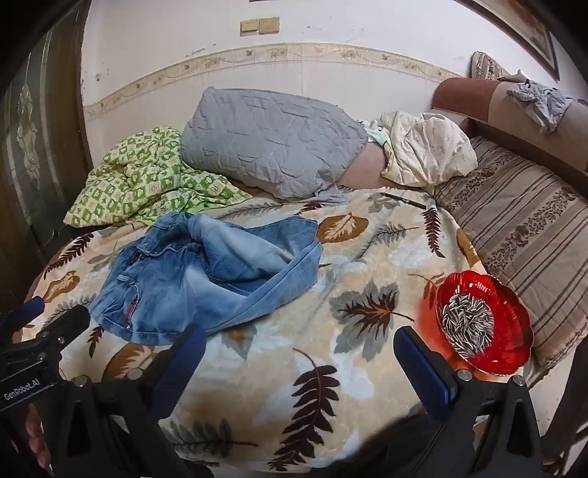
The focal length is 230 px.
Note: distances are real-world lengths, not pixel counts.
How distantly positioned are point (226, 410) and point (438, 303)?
0.334 meters

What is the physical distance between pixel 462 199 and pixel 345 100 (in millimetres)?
640

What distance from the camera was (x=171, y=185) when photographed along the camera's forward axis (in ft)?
1.842

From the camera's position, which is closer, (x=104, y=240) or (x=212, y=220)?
(x=212, y=220)

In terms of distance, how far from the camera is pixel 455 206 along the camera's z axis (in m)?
0.527

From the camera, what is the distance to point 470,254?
36.0 cm

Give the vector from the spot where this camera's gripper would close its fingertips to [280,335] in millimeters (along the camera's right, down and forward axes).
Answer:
(-24, 66, 163)

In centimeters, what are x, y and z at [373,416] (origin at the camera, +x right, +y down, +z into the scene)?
(8.7, 18.2, 20.4)

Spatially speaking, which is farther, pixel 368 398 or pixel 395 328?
pixel 395 328

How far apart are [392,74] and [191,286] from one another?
1099 mm

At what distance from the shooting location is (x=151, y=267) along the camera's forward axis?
354 mm

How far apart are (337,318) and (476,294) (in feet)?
0.872

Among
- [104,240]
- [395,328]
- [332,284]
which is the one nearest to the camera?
[395,328]

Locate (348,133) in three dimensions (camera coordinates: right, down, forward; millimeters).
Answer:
(159, -388, 616)

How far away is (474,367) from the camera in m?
0.218

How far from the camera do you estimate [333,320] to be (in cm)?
30.0

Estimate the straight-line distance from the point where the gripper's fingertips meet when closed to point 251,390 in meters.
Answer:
0.166

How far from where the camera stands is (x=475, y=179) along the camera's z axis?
480mm

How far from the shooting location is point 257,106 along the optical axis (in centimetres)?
59.6

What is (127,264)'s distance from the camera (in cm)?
37.8

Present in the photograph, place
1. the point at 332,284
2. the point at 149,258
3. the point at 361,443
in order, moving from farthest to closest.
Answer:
1. the point at 149,258
2. the point at 332,284
3. the point at 361,443

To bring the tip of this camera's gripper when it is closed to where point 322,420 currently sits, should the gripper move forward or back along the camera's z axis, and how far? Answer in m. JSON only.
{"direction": "forward", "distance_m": 0.076}

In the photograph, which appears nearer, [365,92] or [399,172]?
[399,172]

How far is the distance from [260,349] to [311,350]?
0.065 meters

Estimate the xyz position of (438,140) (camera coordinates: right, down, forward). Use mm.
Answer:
(457, -384, 557)

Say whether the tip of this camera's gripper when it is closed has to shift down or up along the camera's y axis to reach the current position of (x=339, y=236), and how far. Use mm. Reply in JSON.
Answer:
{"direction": "up", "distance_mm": 83}

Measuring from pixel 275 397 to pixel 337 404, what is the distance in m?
0.072
